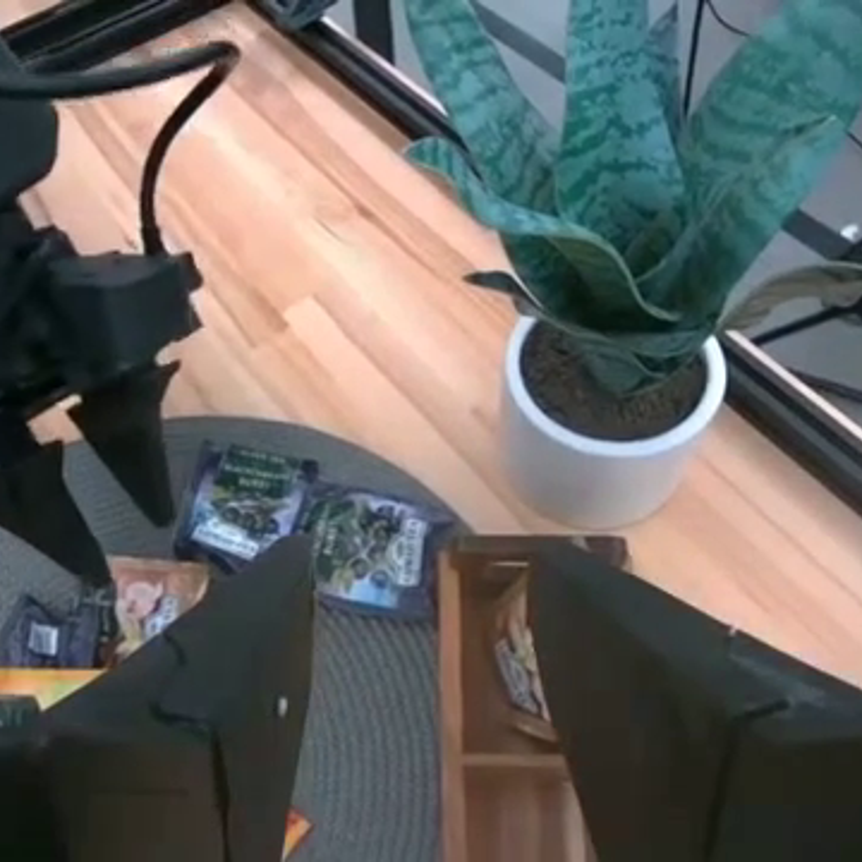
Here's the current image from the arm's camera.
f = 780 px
> How far up or down in the gripper frame must the TCP shift to be aligned with the wooden tray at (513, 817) in cm?
19.3 cm down
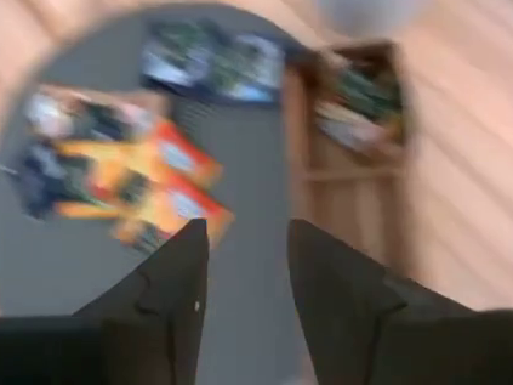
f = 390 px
> How far up or down in the gripper frame must the TCP shift to be aligned with the white pot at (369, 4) in cm?
6.7 cm up
